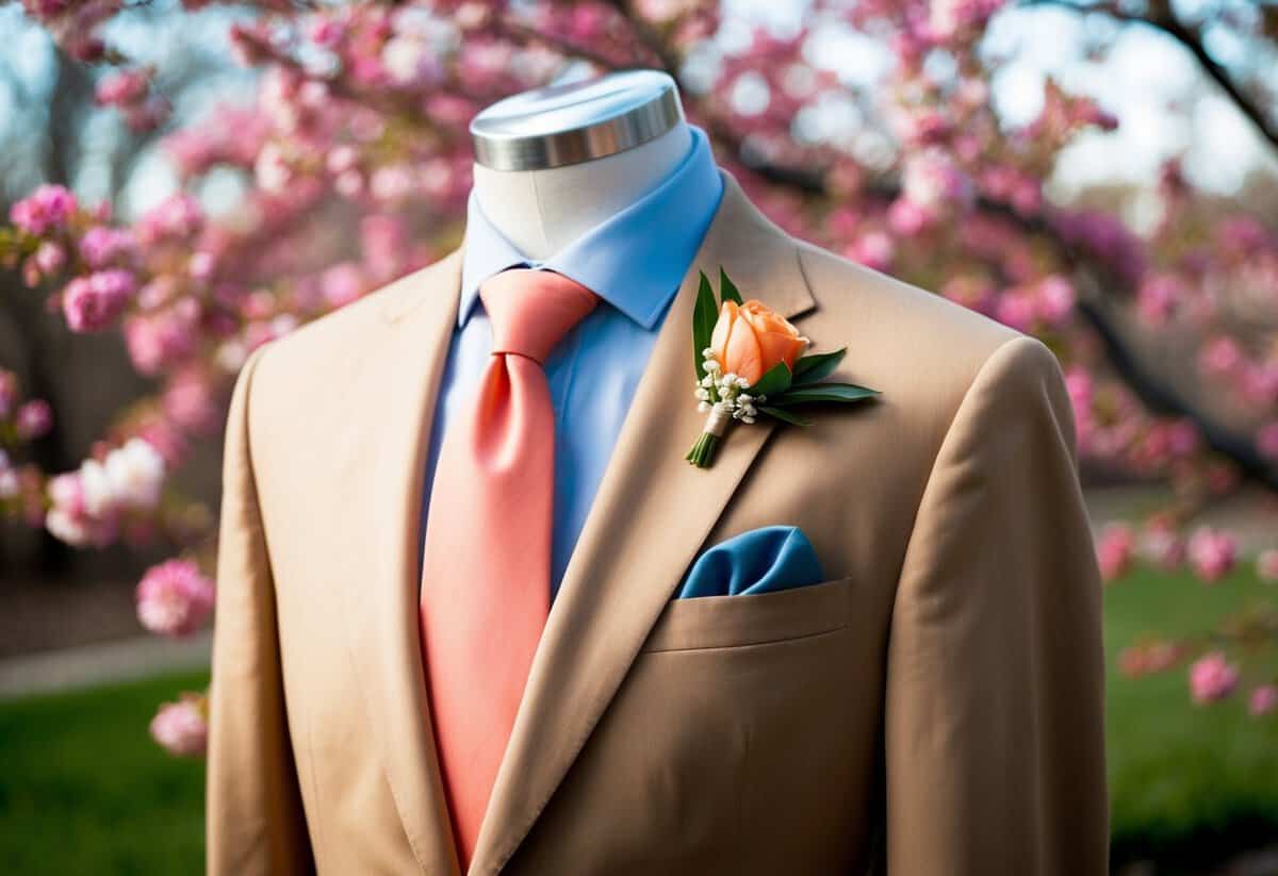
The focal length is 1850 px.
The actual distance between the blue pocket square near column 754, row 564 and the metal neck disc near column 575, row 121 is close to eleven inches.
In this image, the depth of the light blue dress shirt is roughly forty-one inches.
The photo places the mannequin near column 575, row 154 at a depth of forty-one inches.
From the viewpoint of this photo, the blue pocket square is thirty-seven inches away.
The longest side of the metal neck disc is approximately five inches.
